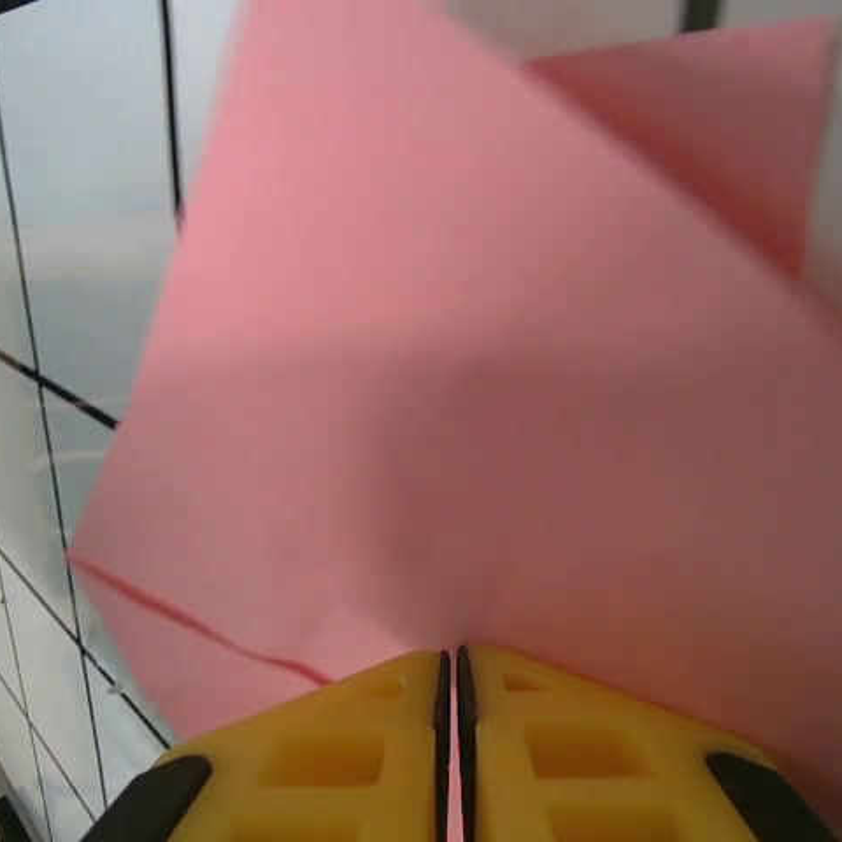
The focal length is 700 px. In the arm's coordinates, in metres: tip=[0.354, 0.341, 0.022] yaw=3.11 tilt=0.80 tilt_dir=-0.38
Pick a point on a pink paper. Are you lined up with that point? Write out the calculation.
Pink paper: pixel (472, 386)
Spot straight below the gripper: (492, 660)
Gap right in the image ≈ -0.002 m
Gap up in the image ≈ 0.039 m
Image right, in the arm's axes = (cos(yaw), sin(yaw)) = (cos(3.11), sin(3.11)) = (-1.000, 0.032)
Image up, in the arm's axes = (-sin(yaw), cos(yaw)) = (-0.032, -1.000)
Move = gap right × image right + gap up × image up = -0.002 × (-1.000, 0.032) + 0.039 × (-0.032, -1.000) = (0.001, -0.039) m
Target = tip + move = (0.354, 0.341) + (0.001, -0.039) = (0.355, 0.302) m
Distance to move = √(0.001² + (-0.039)²) = 0.039 m
Lined up (within 0.02 m)? 0.039 ≥ 0.02, so no
